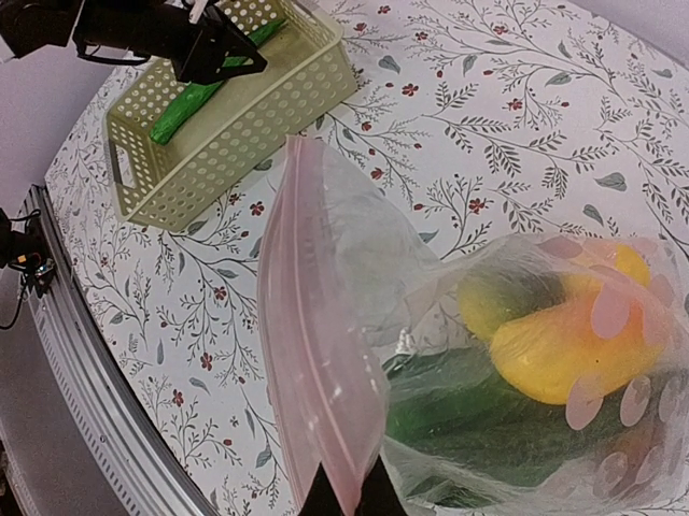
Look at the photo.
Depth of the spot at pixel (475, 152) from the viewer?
0.310 m.

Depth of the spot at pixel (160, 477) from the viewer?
0.343 m.

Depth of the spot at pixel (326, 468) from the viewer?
0.071 m.

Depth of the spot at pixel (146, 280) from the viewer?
0.408 m.

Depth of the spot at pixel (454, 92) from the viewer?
0.329 m.

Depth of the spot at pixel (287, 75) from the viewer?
0.295 m.

